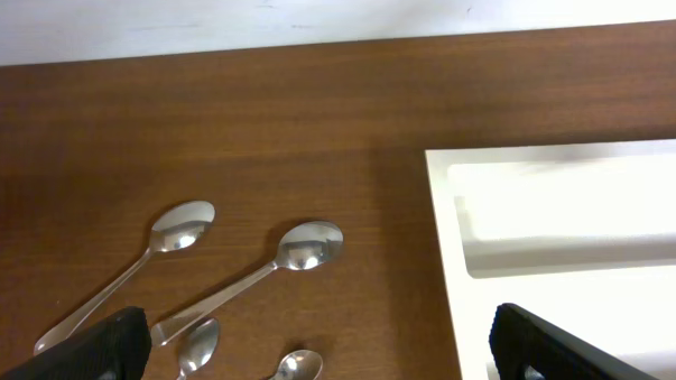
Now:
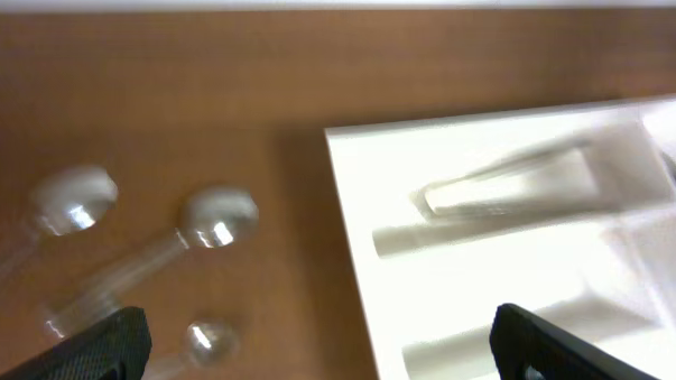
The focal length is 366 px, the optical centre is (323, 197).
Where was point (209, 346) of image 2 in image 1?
[294, 368]
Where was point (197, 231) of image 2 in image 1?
[286, 254]
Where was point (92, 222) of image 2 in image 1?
[192, 241]
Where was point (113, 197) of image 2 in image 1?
[213, 221]
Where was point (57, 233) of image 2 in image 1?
[163, 250]
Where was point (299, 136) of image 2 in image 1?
[385, 163]
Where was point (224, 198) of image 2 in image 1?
[314, 225]
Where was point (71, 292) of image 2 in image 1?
[174, 306]
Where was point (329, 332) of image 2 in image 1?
[415, 366]
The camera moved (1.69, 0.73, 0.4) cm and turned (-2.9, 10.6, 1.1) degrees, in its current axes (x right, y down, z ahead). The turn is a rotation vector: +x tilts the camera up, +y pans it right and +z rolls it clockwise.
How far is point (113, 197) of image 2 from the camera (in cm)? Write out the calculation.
Match in image 1: (213, 221)
Lens distortion: small
With the camera's turn undone = (213, 221) rotated by (2.9, -10.6, -1.1) degrees = (135, 206)
Disparity in x = 135 - 113 = 22 px
Pixels from centre = 135 - 323 = -188 px
Depth = (focal length * move right - pixels from centre * move ahead) / disparity = (366 * 1.69 - (-188) * 0.4) / 22 = (618.54 - (-75.2)) / 22 = 693.74 / 22 = 31.5 cm
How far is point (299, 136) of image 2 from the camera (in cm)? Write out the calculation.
Match in image 1: (385, 163)
Lens distortion: small
With the camera's turn undone = (385, 163) rotated by (2.9, -10.6, -1.1) degrees = (316, 144)
Disparity in x = 316 - 299 = 17 px
Pixels from centre = 316 - 323 = -7 px
Depth = (focal length * move right - pixels from centre * move ahead) / disparity = (366 * 1.69 - (-7) * 0.4) / 17 = (618.54 - (-2.8)) / 17 = 621.34 / 17 = 36.5 cm
